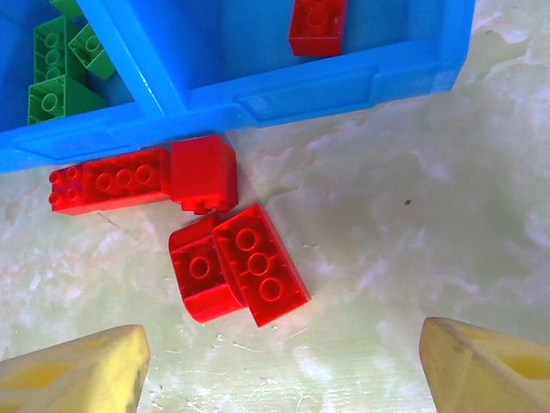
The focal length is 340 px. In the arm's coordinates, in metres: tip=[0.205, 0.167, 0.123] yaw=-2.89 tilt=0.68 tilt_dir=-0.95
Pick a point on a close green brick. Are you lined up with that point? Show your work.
Close green brick: pixel (56, 60)
Spot straight below the gripper: (336, 302)
Gap right in the image ≈ -0.198 m
Gap up in the image ≈ 0.181 m
Image right, in the arm's axes = (cos(yaw), sin(yaw)) = (cos(-2.89), sin(-2.89)) = (-0.969, -0.249)
Image up, in the arm's axes = (-sin(yaw), cos(yaw)) = (0.249, -0.969)
Move = gap right × image right + gap up × image up = -0.198 × (-0.969, -0.249) + 0.181 × (0.249, -0.969) = (0.237, -0.126) m
New position = tip + move = (0.205, 0.167) + (0.237, -0.126) = (0.442, 0.041) m
Distance to move = √(0.237² + (-0.126)²) = 0.268 m
Lined up (within 0.02 m)? 0.268 ≥ 0.02, so no
